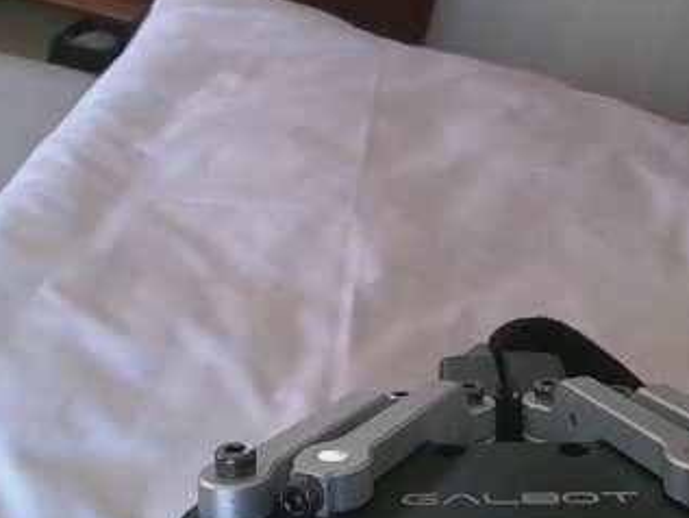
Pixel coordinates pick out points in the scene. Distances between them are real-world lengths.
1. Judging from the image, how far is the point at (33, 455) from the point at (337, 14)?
approx 8.3 ft
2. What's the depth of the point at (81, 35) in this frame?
It's about 9.5 ft away.
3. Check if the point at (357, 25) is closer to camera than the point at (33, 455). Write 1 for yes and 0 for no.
0
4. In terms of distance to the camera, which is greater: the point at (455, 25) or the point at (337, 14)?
Farther: the point at (455, 25)
